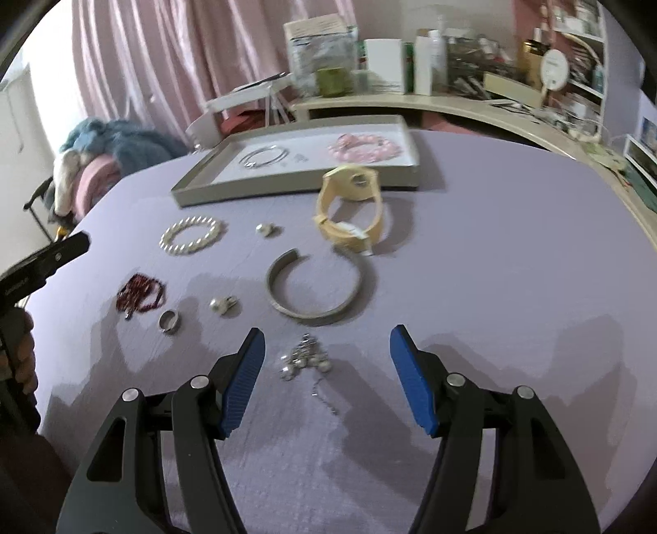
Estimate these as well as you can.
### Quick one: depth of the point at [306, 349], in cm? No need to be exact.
~14 centimeters.

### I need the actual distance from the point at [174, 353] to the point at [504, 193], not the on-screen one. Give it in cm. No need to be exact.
~34 centimeters.

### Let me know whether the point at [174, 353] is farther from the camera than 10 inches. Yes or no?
No.

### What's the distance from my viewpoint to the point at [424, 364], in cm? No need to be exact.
~8 centimeters.

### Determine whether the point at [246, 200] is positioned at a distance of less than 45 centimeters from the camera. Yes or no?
Yes.

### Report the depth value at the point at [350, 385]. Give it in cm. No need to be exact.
~13 centimeters.

